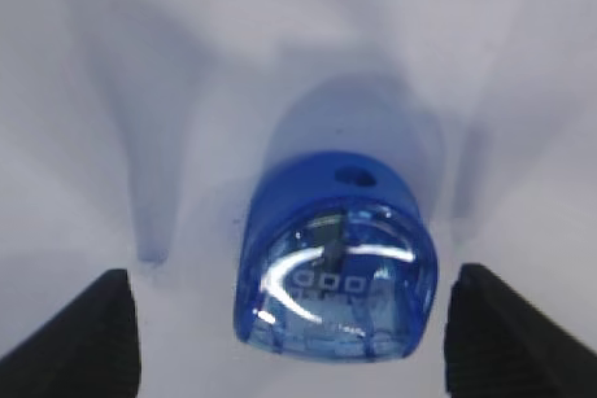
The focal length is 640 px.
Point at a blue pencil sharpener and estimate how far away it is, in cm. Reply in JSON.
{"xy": [338, 270], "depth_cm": 11.4}
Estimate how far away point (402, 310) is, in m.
0.120
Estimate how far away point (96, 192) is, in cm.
12.5
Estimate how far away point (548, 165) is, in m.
0.128
